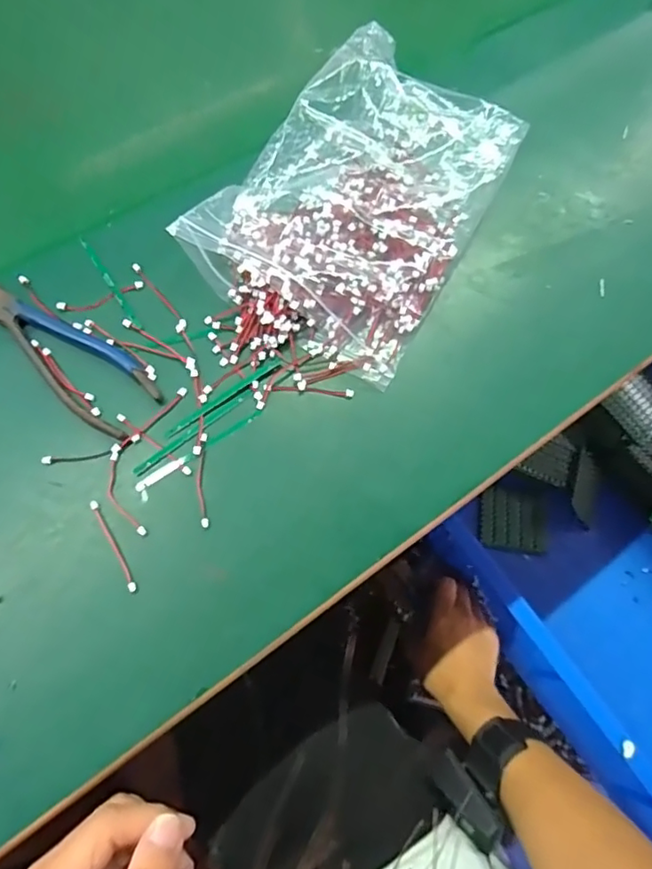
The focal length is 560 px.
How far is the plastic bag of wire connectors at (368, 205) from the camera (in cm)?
39.3
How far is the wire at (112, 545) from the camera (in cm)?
32.1
